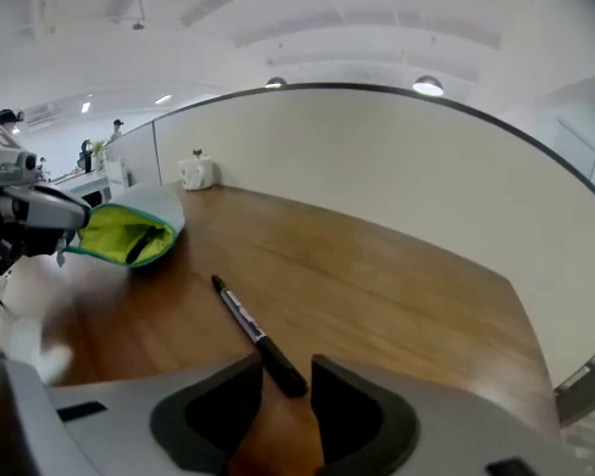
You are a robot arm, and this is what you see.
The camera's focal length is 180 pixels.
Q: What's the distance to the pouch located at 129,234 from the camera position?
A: 0.181 metres.
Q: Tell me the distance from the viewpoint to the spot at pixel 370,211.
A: 0.379 metres.
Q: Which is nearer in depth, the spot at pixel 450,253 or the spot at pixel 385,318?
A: The spot at pixel 385,318.
